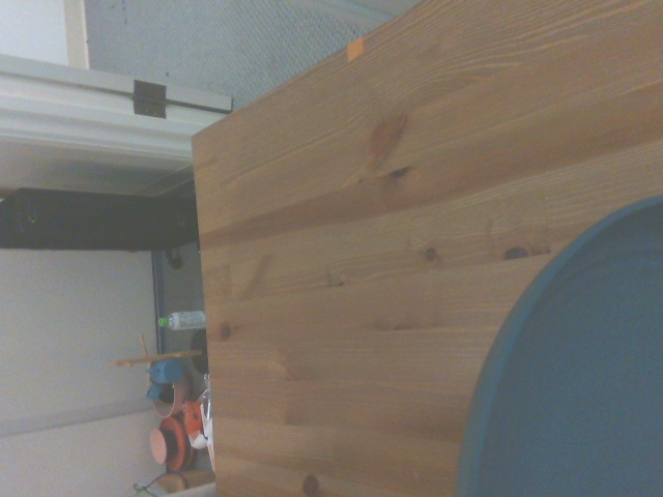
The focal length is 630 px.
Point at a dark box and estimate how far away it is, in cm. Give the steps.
Position in the image: (94, 220)
Edge pixels: (98, 250), (99, 194)
Size in the image = √((99 − 98)² + (250 − 194)²) = 56 px
Real size ≈ 18.2 cm
Distance from the camera = focal length × real size / size in the image = 630 × 18.2 / 56 = 204.8 cm
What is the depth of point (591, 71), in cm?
42.1
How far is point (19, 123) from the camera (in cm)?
163.4
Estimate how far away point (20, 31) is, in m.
2.800
